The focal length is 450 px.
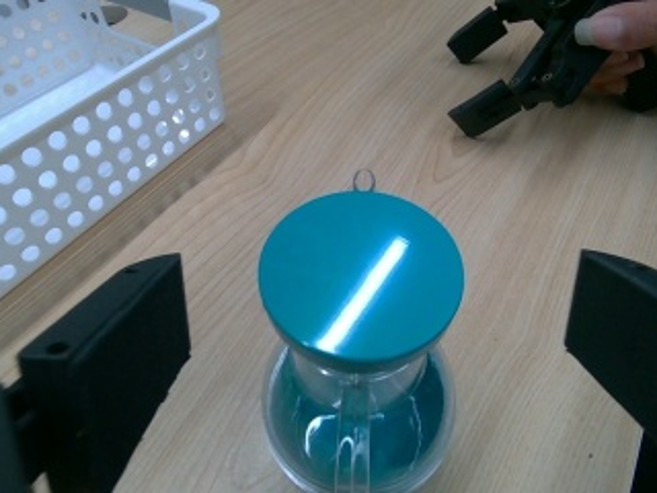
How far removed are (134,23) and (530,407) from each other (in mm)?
450

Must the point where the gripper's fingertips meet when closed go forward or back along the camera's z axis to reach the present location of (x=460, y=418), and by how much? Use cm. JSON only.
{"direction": "forward", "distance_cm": 7.5}

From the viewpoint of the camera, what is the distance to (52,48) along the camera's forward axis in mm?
343

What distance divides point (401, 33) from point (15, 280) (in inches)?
13.69

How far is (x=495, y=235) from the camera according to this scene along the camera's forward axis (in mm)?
249

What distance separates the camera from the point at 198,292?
232mm

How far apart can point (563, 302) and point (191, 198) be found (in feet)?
0.710

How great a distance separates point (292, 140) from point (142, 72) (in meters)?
0.103

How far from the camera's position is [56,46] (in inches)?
13.57

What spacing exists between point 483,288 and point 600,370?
14.3cm

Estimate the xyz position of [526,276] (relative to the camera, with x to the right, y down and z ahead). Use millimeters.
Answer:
(104, 16, 232)

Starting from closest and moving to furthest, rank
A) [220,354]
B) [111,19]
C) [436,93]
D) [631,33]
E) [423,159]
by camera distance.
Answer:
[220,354] < [631,33] < [423,159] < [436,93] < [111,19]

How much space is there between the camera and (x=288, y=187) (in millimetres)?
278

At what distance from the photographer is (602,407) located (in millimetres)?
189

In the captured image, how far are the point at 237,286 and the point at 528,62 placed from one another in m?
0.211

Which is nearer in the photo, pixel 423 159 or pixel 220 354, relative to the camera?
pixel 220 354

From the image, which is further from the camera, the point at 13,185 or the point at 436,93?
the point at 436,93

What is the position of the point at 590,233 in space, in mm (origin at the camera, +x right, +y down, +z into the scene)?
(147, -7, 248)

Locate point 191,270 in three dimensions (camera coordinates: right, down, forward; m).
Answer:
(-0.074, 0.013, 0.241)

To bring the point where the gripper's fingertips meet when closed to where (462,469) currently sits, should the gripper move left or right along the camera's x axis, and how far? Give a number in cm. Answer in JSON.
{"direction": "right", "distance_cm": 4.3}

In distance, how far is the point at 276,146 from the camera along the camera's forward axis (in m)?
0.302

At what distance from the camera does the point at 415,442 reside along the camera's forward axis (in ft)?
0.437

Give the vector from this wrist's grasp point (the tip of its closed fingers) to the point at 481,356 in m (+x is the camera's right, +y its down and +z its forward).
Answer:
(0.060, 0.043, 0.091)

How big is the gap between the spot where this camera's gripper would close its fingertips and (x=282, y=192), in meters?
0.172

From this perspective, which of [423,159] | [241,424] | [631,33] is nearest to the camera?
[241,424]

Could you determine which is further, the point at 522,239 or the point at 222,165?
the point at 222,165

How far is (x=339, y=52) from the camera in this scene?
1.238 ft
